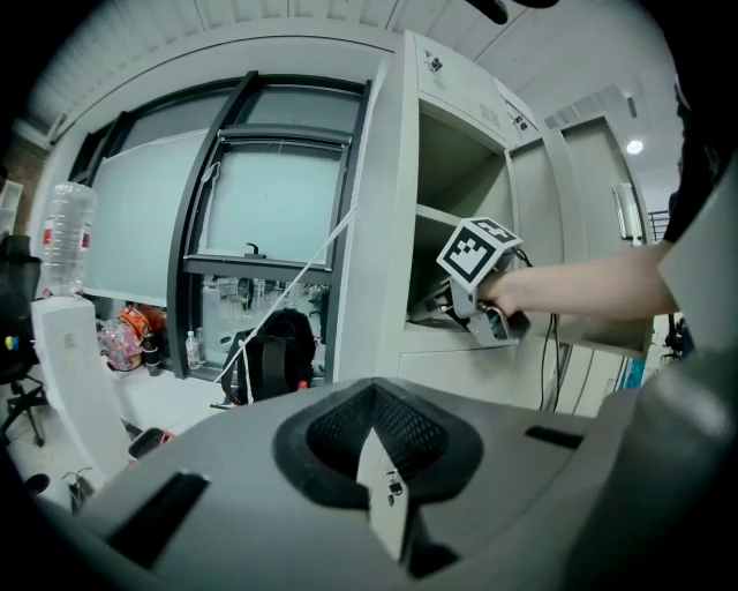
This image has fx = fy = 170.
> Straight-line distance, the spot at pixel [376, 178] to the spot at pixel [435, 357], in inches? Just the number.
14.1
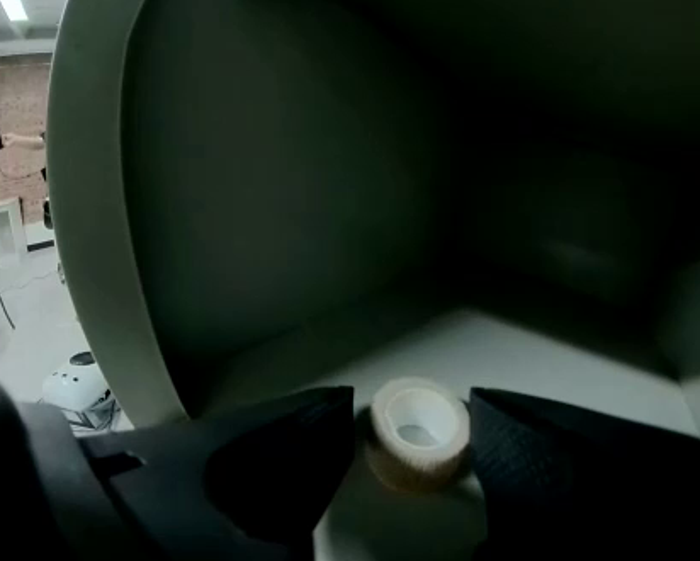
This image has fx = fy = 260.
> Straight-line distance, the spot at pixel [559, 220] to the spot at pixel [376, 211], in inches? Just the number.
10.4
